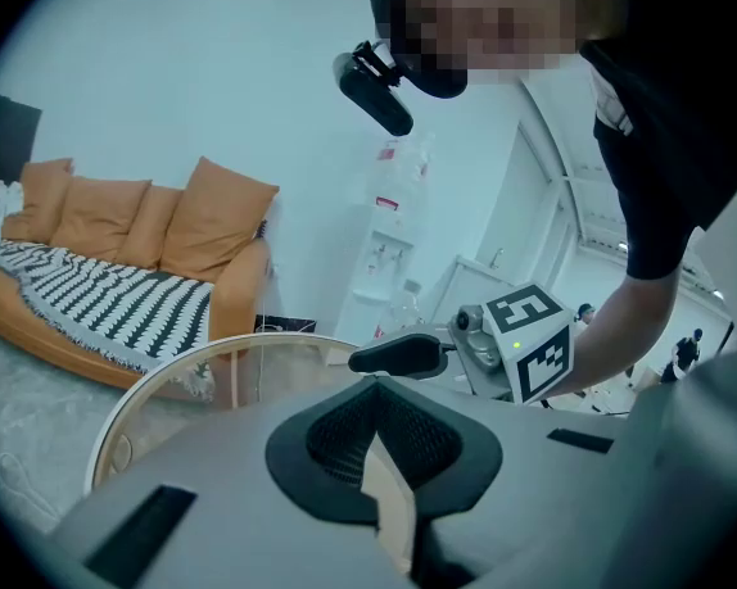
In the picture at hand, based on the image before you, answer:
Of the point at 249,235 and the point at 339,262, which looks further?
the point at 339,262

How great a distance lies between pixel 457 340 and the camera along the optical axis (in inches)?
7.03

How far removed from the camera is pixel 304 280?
1.15 meters

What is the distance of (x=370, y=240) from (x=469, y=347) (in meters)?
0.79

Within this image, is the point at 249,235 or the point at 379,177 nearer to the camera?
the point at 249,235

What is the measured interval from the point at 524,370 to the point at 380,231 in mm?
846

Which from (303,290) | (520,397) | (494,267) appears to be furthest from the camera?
(494,267)

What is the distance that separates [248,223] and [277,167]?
362mm

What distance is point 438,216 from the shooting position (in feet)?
4.51

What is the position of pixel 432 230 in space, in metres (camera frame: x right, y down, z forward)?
(0.491, -0.497, 1.400)

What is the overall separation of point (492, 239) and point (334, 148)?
179.7 centimetres

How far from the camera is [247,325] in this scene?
0.41 metres

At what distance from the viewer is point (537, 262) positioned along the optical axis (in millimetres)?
2278

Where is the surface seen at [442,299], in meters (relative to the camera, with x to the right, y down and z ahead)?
(0.696, 0.052, 1.748)

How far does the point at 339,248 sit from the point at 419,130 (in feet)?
2.57

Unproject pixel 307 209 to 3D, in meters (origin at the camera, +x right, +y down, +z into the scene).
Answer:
(-0.341, -0.469, 0.992)

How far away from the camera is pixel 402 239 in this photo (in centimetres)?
93.8

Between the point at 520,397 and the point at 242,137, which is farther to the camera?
the point at 242,137

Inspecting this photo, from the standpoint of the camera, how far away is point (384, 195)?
0.90 meters

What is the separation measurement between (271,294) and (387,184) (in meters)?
0.90

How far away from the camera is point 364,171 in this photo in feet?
3.36

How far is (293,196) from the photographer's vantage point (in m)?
0.94

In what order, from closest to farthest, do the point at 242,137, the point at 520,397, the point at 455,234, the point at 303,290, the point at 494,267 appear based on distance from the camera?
the point at 520,397
the point at 242,137
the point at 303,290
the point at 455,234
the point at 494,267
